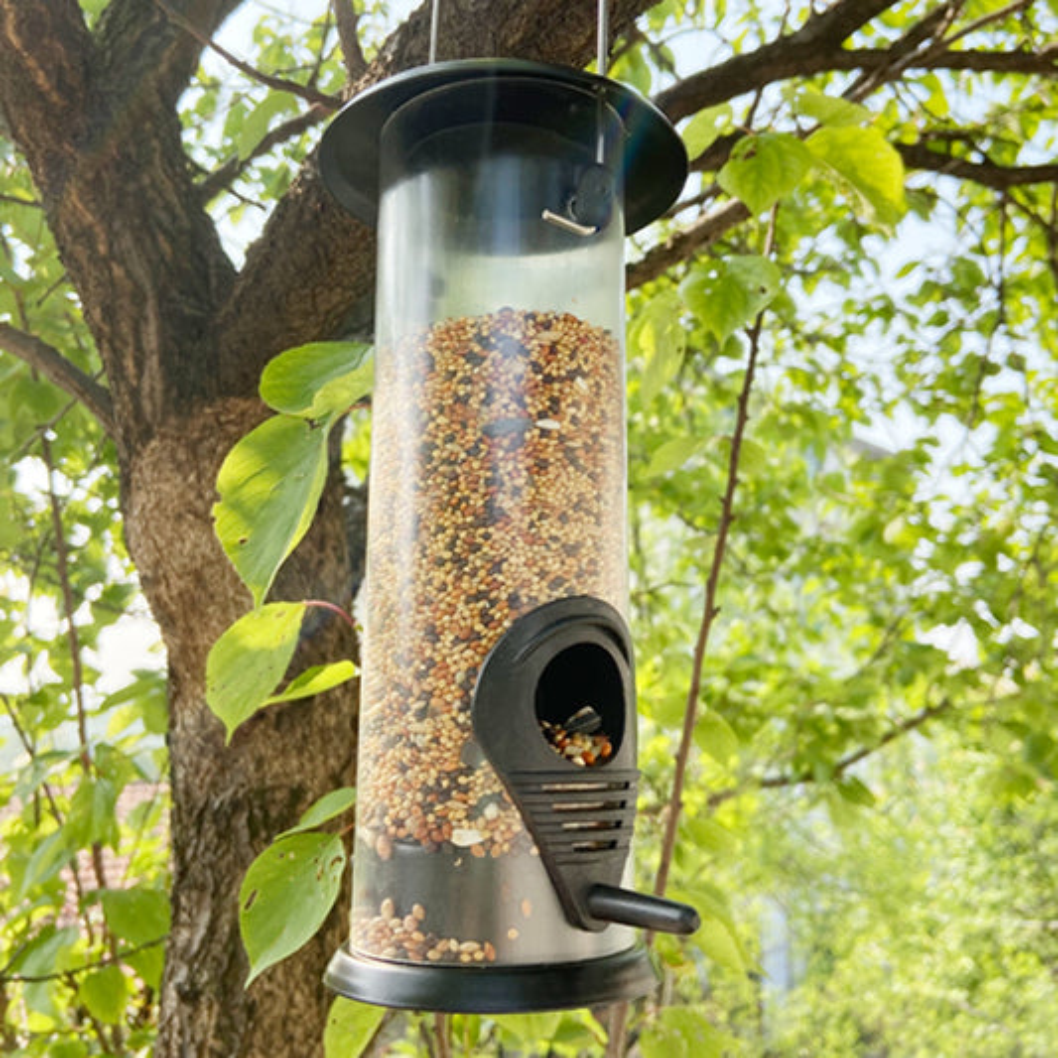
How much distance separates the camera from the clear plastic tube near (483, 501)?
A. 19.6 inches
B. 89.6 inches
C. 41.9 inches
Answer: A.
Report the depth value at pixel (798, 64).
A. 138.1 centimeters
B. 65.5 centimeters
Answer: B.
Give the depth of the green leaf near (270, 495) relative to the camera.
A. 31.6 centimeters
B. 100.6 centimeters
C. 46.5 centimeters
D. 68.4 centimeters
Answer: C.
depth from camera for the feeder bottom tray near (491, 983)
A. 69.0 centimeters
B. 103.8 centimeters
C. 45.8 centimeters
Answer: C.
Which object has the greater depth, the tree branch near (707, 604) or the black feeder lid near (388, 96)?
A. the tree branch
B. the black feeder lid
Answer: A.
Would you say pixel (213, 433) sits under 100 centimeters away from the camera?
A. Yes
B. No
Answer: A.
